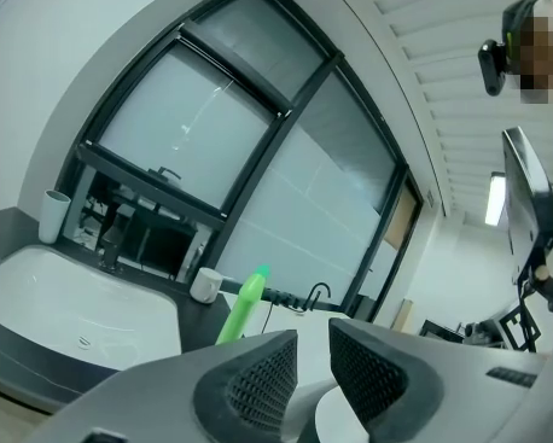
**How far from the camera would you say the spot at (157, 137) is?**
I'd estimate 3 feet.

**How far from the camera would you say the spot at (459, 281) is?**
I'd estimate 7 feet.

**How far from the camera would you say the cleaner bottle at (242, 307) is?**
I'd estimate 1 foot.

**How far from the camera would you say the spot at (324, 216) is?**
I'd estimate 5 feet.

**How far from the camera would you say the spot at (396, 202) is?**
I'd estimate 6 feet.

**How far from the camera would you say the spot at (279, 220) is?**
I'd estimate 4 feet.

